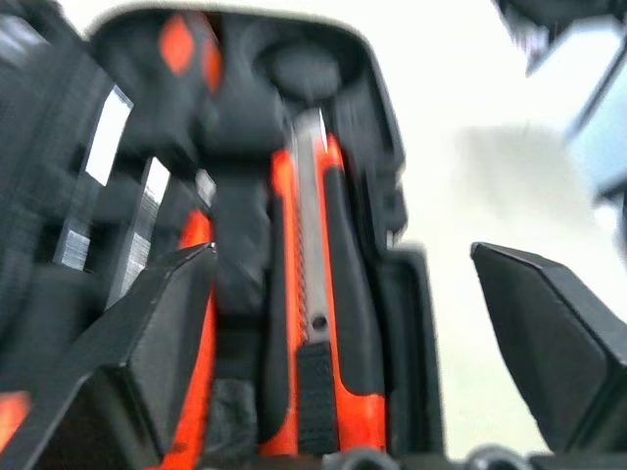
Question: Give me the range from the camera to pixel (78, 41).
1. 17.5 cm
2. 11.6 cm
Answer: 1

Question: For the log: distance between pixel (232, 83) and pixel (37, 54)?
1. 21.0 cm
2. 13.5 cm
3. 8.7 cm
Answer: 3

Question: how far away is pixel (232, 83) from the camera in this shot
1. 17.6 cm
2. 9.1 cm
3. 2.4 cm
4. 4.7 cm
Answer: 1

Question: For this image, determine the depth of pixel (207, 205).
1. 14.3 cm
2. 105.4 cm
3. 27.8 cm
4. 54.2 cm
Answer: 1

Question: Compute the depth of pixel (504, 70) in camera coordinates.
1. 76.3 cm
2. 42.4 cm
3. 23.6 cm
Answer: 3

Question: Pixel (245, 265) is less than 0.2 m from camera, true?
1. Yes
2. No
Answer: 1

